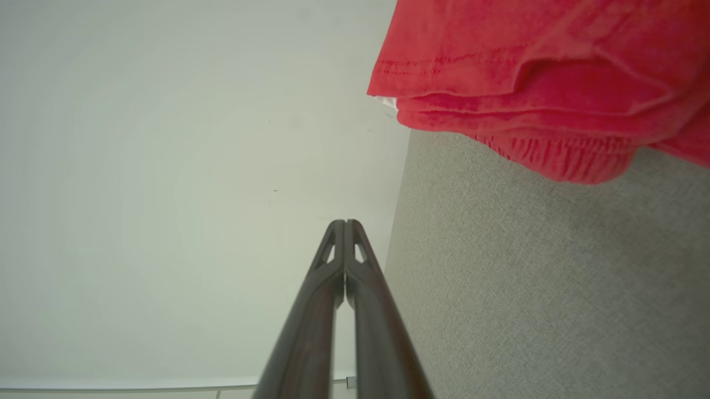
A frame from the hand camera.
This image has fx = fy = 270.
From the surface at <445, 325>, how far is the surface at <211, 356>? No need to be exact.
Around 89 centimetres
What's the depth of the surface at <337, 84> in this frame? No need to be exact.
Around 49 centimetres
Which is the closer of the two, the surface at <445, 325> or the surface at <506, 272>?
The surface at <506, 272>
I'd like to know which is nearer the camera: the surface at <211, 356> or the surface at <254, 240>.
The surface at <254, 240>
